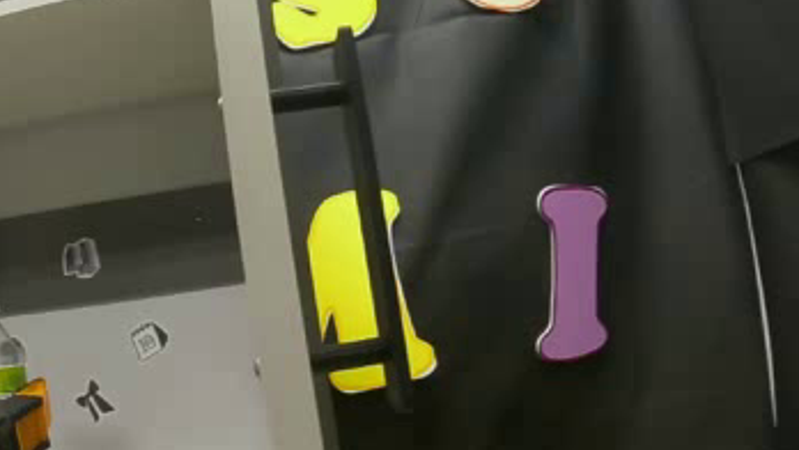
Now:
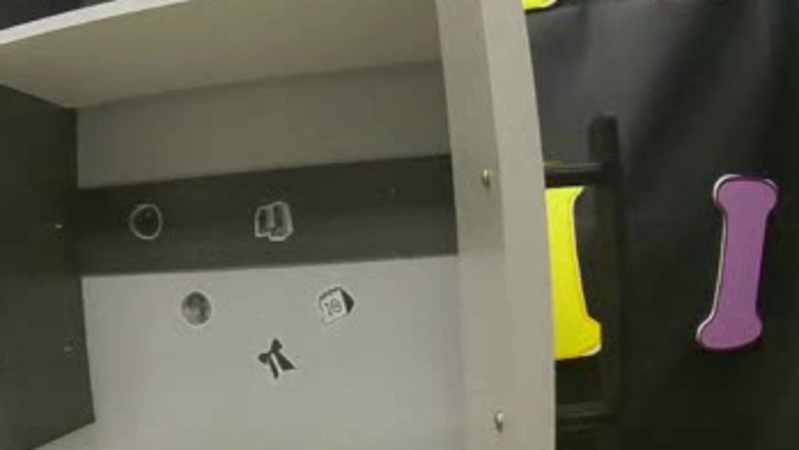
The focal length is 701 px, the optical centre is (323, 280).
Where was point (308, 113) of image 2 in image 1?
[110, 145]
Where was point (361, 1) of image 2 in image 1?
[150, 19]
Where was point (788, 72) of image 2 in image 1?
[611, 82]
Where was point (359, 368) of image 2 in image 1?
[173, 404]
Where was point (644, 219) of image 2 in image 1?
[462, 235]
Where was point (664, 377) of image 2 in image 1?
[503, 392]
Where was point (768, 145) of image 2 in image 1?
[593, 154]
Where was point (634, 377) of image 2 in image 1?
[475, 397]
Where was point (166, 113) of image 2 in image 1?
out of view
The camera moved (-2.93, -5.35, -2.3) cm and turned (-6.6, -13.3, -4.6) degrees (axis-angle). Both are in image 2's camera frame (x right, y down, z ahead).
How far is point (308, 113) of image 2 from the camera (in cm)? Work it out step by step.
Match in image 1: (110, 145)
Lens distortion: too large to triangulate
Estimated depth: about 76.4 cm
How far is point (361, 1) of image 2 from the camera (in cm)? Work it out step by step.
Match in image 1: (150, 19)
Lens distortion: too large to triangulate
Estimated depth: about 51.8 cm
